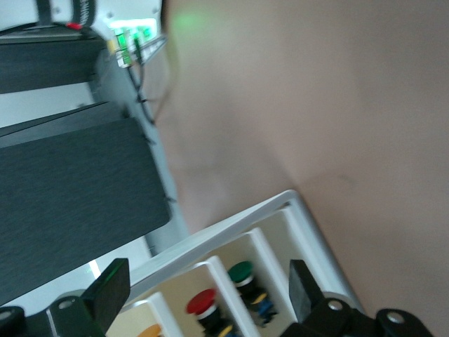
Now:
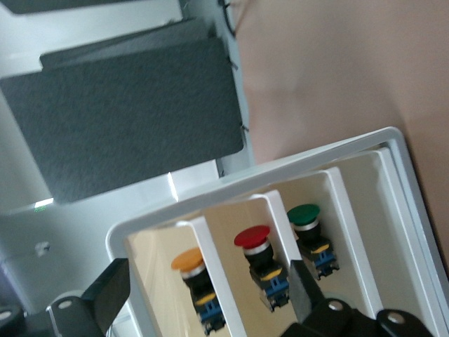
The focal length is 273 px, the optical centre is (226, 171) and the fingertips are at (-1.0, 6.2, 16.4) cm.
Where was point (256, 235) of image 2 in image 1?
[204, 299]
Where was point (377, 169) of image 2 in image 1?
[286, 223]
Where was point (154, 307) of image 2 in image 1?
out of view
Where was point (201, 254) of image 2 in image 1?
[160, 329]
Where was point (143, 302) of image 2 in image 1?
out of view
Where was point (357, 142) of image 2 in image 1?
[268, 205]
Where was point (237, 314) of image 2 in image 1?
out of view
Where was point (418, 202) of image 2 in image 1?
[321, 243]
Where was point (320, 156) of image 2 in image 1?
[244, 221]
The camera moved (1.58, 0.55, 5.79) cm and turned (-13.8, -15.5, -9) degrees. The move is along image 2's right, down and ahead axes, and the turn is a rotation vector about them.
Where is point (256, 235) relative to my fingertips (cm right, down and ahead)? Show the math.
Same point in image 1: (204, 299)
Lens distortion: small
Corrected for the turn = (204, 299) rotated by (13.8, 15.5, 9) degrees = (264, 227)
Shift in x = 264 − 256 = 8 px, too small to triangulate
Depth by eye ≈ 26.8 cm
Right of the camera = (x − centre x) × depth ÷ focal length = (256 − 226) × 26.8 ÷ 273 = 2.9 cm
Down from the camera = (y − centre y) × depth ÷ focal length = (235 − 171) × 26.8 ÷ 273 = 6.3 cm
Offset = (right, down, depth) − fingertips = (2.9, 6.3, 26.8) − (-1.0, 6.2, 16.4) = (3.9, 0.1, 10.4) cm
Between the fingers? no
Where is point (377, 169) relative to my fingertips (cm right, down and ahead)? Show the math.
Same point in image 1: (286, 223)
Lens distortion: small, but the point shifts too little to triangulate reliably
Depth by eye ≈ 28.2 cm
Right of the camera = (x − centre x) × depth ÷ focal length = (377 − 226) × 28.2 ÷ 273 = 15.6 cm
Down from the camera = (y − centre y) × depth ÷ focal length = (169 − 171) × 28.2 ÷ 273 = -0.2 cm
Offset = (right, down, depth) − fingertips = (15.6, -0.2, 28.2) − (-1.0, 6.2, 16.4) = (16.6, -6.4, 11.8) cm
Between the fingers? no
